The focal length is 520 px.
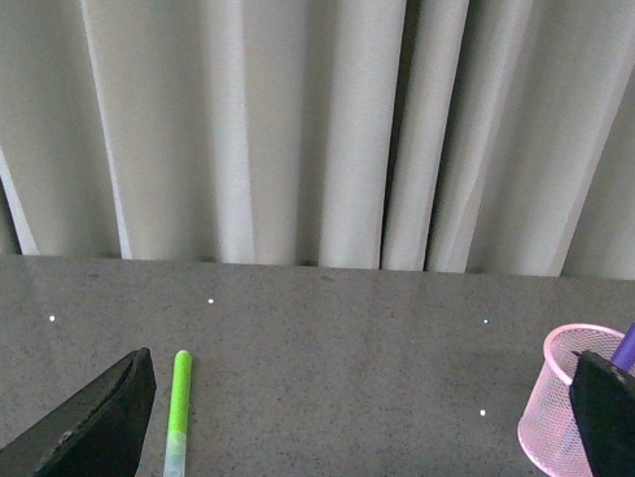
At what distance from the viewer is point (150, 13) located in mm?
524

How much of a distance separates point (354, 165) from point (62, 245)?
39.0cm

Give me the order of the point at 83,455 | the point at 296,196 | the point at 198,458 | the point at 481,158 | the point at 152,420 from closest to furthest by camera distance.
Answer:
the point at 83,455 < the point at 198,458 < the point at 152,420 < the point at 481,158 < the point at 296,196

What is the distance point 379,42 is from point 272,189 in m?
0.202

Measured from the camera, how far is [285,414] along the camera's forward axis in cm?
44.6

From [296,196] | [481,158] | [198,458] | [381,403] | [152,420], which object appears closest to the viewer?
[198,458]

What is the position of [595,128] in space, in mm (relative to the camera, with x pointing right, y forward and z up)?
(301, 565, 118)

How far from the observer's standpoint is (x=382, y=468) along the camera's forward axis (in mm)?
404

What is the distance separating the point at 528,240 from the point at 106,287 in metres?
0.527

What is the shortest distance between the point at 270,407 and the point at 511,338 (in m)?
0.278

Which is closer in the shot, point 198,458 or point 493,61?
point 198,458

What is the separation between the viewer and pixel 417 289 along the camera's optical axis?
2.083 feet

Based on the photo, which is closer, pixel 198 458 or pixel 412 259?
pixel 198 458

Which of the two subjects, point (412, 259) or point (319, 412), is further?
point (412, 259)

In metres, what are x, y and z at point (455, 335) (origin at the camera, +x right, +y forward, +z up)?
(0.150, 0.559, -0.105)

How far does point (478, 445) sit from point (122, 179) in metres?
0.464

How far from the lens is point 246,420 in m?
0.437

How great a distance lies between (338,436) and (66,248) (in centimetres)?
44.8

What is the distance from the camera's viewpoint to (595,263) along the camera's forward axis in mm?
704

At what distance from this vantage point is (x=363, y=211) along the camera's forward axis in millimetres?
626

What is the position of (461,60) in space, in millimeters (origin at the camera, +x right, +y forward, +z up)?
(152, 551, 187)

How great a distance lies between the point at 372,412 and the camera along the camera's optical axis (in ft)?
1.488

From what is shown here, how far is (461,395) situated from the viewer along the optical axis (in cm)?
47.9
